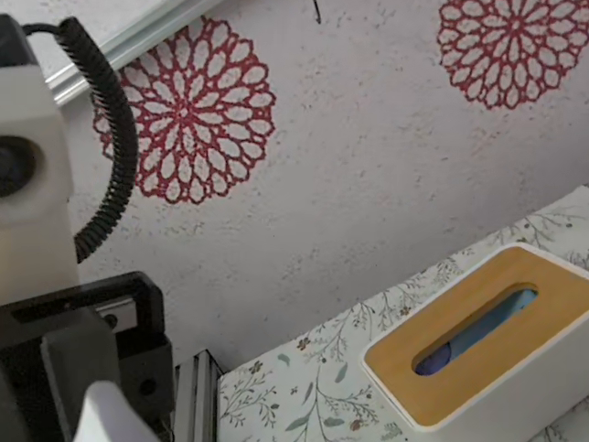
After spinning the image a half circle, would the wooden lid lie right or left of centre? left
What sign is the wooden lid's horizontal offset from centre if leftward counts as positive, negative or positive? negative
